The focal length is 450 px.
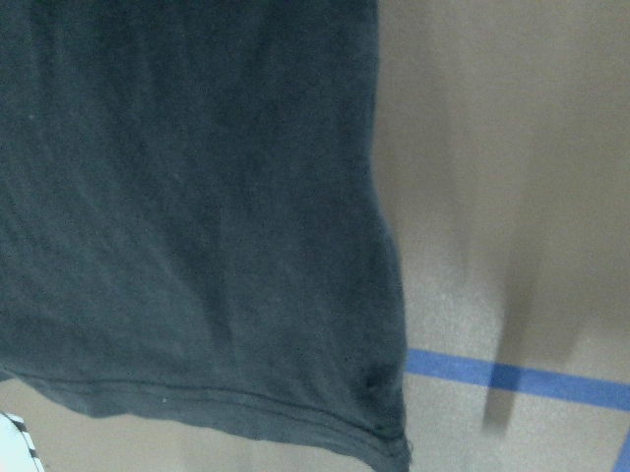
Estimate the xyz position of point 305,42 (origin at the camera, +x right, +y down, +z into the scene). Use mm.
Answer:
(-3, -49, 115)

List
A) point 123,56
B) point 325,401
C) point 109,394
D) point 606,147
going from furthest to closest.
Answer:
1. point 109,394
2. point 325,401
3. point 123,56
4. point 606,147

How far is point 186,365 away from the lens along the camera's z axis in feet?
0.571

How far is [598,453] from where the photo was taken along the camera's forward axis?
144 mm

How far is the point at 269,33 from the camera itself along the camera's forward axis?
0.117 m

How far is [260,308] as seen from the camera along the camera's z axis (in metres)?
0.153

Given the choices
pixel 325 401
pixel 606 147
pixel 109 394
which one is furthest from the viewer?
pixel 109 394

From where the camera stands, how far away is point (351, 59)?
0.372 ft

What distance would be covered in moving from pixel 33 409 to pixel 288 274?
169mm

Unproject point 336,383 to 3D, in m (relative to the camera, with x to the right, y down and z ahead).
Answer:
(0.007, 0.050, 0.152)

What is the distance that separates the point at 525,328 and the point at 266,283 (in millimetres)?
80

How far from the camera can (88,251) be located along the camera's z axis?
0.165 metres

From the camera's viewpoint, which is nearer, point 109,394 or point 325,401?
point 325,401

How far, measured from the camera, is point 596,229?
11.6 cm

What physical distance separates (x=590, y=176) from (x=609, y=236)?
0.017 metres

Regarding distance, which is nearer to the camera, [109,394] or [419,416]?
[419,416]

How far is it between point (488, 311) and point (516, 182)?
40mm

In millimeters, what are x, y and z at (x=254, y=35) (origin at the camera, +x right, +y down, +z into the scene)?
(-16, -52, 118)

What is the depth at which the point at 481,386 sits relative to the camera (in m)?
0.146

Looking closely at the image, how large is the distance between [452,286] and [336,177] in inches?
1.86

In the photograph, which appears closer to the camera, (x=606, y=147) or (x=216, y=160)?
(x=606, y=147)

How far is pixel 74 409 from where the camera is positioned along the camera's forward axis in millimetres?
199

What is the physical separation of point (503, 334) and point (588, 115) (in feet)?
0.215
